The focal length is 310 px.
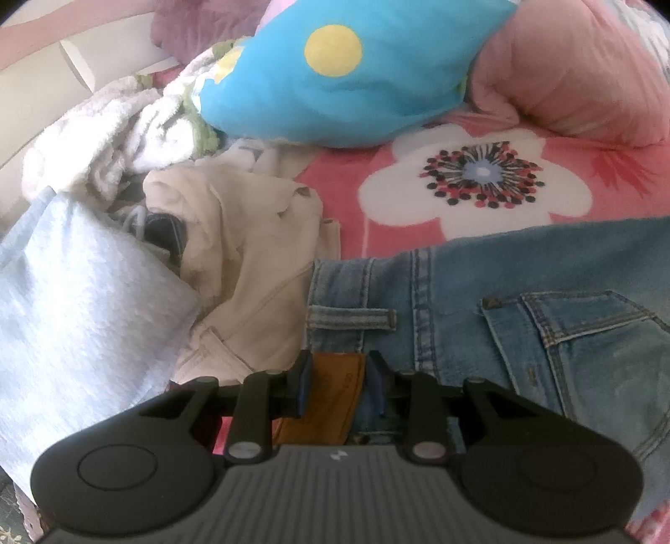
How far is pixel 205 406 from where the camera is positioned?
76 mm

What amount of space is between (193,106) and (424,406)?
51.7 centimetres

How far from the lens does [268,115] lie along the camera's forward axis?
0.31 m

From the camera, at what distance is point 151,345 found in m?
0.14

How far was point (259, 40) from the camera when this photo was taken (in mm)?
257

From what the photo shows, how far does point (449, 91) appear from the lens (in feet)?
0.90

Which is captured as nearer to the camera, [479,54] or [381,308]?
[381,308]

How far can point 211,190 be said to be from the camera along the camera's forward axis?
0.642 ft

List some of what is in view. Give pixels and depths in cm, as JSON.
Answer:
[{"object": "beige garment", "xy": [251, 260], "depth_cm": 19.8}]

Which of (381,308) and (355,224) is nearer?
(381,308)

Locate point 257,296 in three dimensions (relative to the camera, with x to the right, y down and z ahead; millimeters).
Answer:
(-48, 7, 185)

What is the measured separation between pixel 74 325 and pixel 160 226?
8.8 centimetres

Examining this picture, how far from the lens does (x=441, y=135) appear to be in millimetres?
323

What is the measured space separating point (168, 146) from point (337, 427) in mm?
450

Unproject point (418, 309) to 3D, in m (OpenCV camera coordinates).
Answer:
(0.047, 0.013, 0.174)

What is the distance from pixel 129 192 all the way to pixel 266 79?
9.38 inches

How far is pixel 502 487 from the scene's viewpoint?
4.4 cm

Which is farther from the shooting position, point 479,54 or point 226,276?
point 479,54
